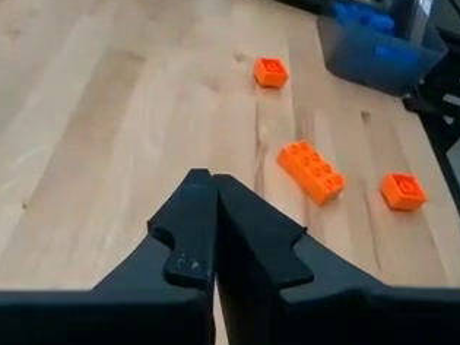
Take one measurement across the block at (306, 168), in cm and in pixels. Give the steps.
Actual size: about 6.9 cm
Endpoints: (284, 147), (336, 196)
Size in pixels = sqrt((336 - 284)^2 + (196 - 147)^2) = 71 px
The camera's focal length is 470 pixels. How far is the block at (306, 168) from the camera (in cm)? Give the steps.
Depth = focal length * actual size / size in pixels = 470 * 6.9 / 71 = 45.7 cm
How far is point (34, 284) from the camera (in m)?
0.328
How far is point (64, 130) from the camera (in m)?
0.447
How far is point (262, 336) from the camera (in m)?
0.067
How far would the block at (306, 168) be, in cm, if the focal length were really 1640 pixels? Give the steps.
Depth = focal length * actual size / size in pixels = 1640 * 6.9 / 71 = 159.4 cm
